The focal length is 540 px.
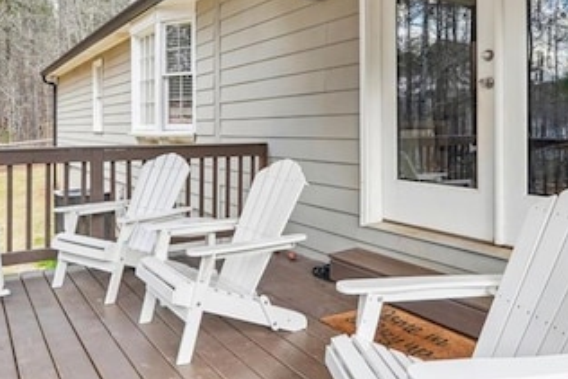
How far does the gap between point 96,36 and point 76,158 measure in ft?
19.2

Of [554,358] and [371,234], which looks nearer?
[554,358]

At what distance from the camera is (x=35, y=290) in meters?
3.73

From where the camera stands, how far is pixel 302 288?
12.5 feet

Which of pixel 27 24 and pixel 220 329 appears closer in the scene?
pixel 220 329

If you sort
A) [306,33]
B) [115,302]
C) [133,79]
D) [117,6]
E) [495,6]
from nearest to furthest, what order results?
[495,6] → [115,302] → [306,33] → [133,79] → [117,6]

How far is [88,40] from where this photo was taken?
9.62 metres

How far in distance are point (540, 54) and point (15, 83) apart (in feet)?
61.4

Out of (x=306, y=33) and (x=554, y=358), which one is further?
(x=306, y=33)

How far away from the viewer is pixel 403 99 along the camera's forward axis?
11.9ft

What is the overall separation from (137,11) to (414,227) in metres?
5.21

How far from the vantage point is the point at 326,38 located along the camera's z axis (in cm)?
417

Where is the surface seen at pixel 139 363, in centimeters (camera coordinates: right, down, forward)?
(-67, 79, 257)

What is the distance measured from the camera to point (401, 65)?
3.63 m

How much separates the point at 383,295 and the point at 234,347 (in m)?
1.16

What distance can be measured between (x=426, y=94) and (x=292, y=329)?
169cm

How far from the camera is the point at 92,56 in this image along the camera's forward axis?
1103 cm

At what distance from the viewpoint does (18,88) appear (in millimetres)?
18214

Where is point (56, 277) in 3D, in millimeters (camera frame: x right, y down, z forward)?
(-1583, 600, 3820)

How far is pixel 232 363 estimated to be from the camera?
8.43 feet

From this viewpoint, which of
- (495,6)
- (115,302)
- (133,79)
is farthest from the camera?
(133,79)

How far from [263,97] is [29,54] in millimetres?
15805

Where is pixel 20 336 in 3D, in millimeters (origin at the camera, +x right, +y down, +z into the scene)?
(-1386, 765, 2911)
